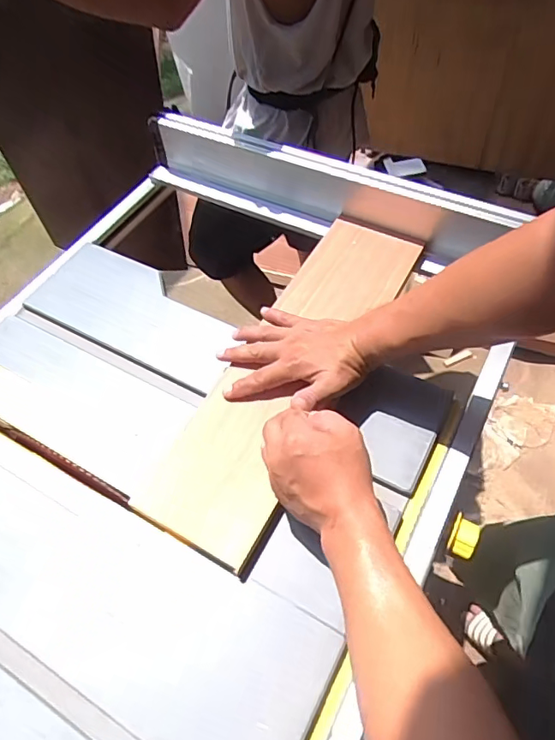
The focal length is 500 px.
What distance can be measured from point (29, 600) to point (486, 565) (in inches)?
26.52

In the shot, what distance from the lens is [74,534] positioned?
506mm

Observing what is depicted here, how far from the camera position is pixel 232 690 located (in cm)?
42.7

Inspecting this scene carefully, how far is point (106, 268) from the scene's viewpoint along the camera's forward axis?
2.374ft

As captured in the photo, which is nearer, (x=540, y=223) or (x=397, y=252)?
(x=540, y=223)

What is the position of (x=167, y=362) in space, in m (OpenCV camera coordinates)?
(-0.138, -0.009, 0.625)

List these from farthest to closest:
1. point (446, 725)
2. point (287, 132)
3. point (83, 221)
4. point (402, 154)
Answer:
point (402, 154) > point (83, 221) > point (287, 132) > point (446, 725)

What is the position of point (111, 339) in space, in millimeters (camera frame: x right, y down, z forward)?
(-216, -40, 652)

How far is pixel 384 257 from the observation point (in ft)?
2.249

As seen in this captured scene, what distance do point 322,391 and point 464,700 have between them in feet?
0.934

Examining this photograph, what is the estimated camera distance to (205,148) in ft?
2.569

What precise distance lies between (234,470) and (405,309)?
238 mm

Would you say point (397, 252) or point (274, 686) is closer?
point (274, 686)

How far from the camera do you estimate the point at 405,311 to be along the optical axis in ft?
1.582

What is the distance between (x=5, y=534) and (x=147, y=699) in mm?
220

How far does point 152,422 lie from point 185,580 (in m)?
0.181

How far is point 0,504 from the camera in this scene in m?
0.529

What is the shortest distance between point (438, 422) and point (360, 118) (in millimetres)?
843

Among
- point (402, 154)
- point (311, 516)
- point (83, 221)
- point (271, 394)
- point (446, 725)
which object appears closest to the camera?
point (446, 725)

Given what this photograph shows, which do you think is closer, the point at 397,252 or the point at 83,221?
the point at 397,252

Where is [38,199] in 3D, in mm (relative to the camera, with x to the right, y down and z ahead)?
(-695, -496, 1451)

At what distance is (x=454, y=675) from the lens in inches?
11.89

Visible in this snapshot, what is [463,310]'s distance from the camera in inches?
16.90
